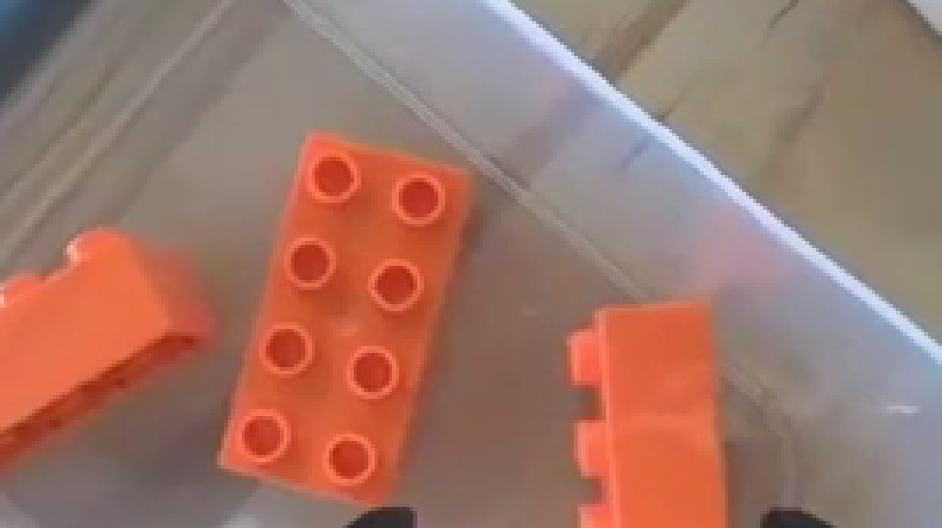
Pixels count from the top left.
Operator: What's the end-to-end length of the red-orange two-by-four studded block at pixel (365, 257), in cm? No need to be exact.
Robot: I'd guess 6 centimetres.
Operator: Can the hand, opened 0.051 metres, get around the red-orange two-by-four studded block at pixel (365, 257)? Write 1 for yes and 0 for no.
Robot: 1
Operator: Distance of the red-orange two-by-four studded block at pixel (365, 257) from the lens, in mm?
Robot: Maybe 204 millimetres.
